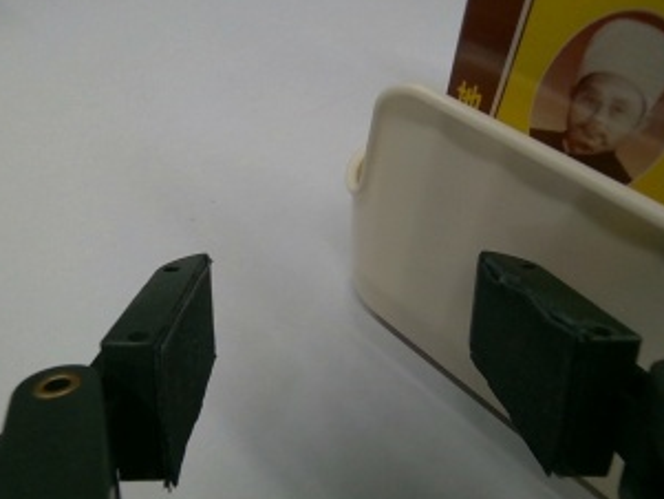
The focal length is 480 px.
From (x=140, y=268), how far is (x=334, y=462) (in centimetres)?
9.9

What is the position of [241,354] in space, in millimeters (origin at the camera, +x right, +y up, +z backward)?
(-30, -35, -157)

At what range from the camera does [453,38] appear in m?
0.32

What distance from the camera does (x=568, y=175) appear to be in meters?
0.09

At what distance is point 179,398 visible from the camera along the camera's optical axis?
0.07 m

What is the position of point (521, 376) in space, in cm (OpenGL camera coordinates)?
(3.1, -2.1, -8.1)

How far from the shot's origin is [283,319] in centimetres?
16.7

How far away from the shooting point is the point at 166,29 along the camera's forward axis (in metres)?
0.31

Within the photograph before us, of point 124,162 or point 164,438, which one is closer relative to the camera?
point 164,438

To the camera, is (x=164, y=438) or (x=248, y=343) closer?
(x=164, y=438)

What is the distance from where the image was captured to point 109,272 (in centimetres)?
17.4

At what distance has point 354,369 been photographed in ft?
0.51

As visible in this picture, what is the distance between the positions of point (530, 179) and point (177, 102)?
21.1 cm

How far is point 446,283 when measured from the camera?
12.7 centimetres

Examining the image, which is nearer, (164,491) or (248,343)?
(164,491)

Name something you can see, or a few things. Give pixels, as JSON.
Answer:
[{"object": "box", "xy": [607, 89]}]

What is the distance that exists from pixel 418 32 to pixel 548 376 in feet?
0.99

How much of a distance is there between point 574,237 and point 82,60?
0.29 meters
